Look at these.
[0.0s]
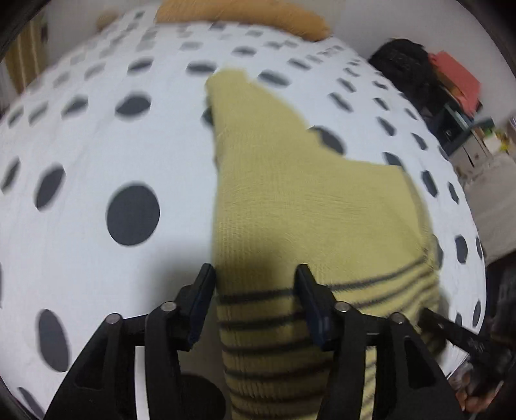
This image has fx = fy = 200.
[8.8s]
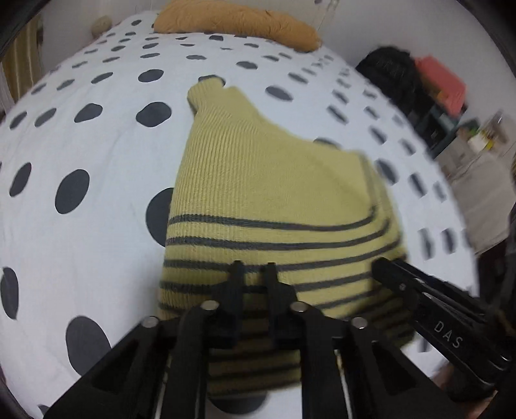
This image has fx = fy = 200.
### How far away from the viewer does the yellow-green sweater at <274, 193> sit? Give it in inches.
About 6.8 inches from the camera.

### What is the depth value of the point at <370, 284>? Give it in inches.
About 6.6 inches from the camera.

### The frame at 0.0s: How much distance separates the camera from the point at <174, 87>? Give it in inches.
It's about 11.1 inches away.

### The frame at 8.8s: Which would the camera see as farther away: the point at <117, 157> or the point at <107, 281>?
The point at <117, 157> lies farther out.

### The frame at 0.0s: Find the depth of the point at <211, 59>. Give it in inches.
Depth: 14.1 inches.

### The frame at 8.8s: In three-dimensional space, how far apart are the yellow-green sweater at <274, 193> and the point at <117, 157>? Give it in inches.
They're about 8.6 inches apart.

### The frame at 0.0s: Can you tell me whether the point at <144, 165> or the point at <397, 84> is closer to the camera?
Looks like the point at <144, 165>.

